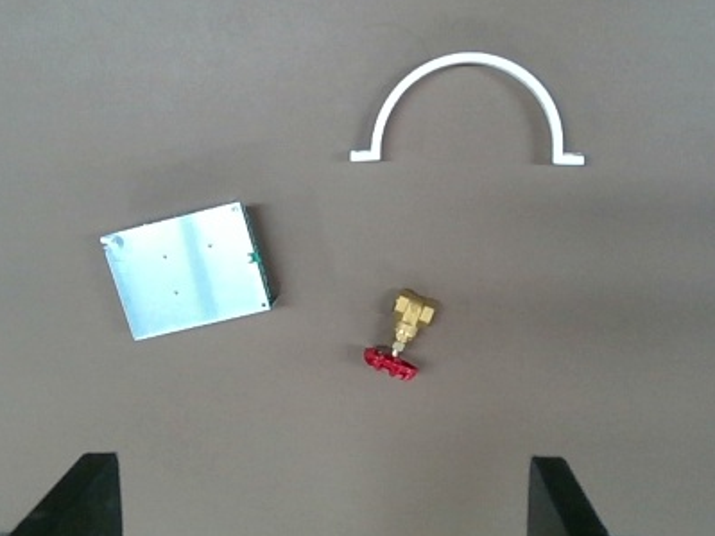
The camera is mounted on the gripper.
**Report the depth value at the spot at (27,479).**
~28.0 inches

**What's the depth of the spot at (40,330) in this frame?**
~26.5 inches

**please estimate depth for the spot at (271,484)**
~27.4 inches

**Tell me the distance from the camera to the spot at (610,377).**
~25.4 inches

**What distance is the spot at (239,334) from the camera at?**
~26.0 inches

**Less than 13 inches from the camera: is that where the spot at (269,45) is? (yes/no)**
No

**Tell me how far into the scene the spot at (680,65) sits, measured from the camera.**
~22.7 inches

